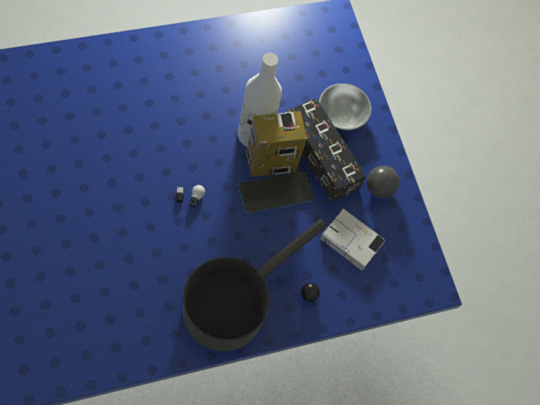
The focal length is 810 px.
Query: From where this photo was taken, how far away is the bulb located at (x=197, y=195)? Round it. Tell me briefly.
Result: 1.7 meters, roughly.
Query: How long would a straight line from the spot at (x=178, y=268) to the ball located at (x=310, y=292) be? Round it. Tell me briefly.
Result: Just about 0.3 meters.
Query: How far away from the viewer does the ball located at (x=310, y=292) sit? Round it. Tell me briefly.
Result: Around 1.7 meters.
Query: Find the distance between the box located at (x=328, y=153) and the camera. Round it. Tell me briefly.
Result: The camera is 1.8 meters from the box located at (x=328, y=153).
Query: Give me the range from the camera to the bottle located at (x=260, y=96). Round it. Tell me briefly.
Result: Estimated at 1.6 meters.
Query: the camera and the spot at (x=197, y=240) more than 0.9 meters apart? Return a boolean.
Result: true
